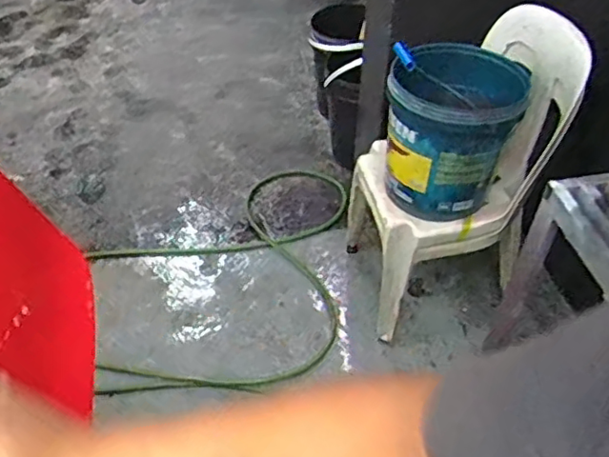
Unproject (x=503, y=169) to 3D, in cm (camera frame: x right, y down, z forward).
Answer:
(50.2, -14.7, 153.8)

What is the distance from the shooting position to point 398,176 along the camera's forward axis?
4.792 ft

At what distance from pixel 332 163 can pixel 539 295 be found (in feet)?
3.035

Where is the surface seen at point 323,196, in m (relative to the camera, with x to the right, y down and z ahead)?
(0.069, -0.115, 2.198)

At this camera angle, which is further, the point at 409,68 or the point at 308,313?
the point at 308,313

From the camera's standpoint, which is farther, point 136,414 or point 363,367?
point 363,367

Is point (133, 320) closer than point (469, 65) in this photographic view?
No

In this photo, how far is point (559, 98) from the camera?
55.58 inches

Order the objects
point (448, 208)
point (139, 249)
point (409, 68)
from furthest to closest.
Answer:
1. point (139, 249)
2. point (448, 208)
3. point (409, 68)

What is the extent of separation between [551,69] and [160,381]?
1.295 metres

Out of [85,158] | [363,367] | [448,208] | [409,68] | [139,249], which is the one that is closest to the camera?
[409,68]

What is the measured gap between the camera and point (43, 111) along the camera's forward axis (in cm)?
269.3

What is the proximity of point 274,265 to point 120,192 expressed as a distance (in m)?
0.704

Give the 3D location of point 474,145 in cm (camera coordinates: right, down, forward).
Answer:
(37.2, -18.3, 133.9)

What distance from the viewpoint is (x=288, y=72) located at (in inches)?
112.63

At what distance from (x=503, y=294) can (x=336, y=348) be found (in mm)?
583

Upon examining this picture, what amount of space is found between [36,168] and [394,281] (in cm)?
155.1

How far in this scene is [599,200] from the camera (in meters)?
1.170

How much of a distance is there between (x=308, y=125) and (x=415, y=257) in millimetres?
1173

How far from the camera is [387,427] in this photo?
0.400 m

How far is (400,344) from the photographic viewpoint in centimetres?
183.6

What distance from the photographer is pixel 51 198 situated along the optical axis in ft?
7.383

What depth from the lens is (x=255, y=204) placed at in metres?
2.164
